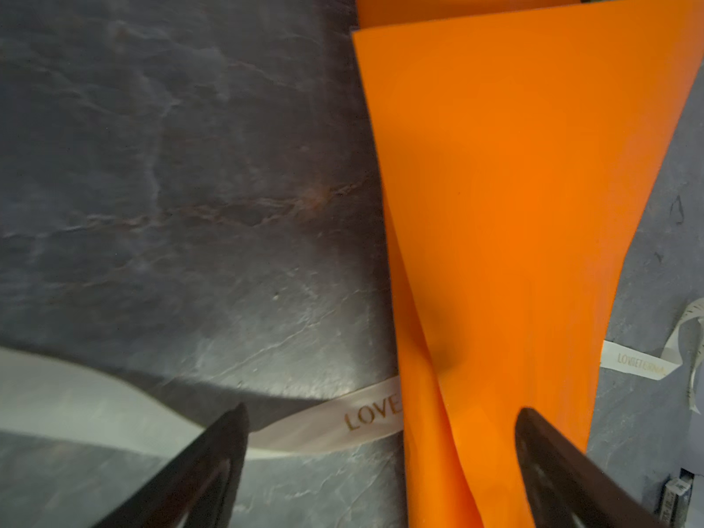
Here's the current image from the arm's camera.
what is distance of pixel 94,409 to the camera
~11.8 cm

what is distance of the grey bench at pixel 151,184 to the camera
~11.6 cm

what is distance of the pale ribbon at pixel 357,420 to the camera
~16.8 cm

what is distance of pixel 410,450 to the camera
~14.7 cm

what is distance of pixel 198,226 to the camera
~12.4 cm

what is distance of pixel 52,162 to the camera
~10.5 cm

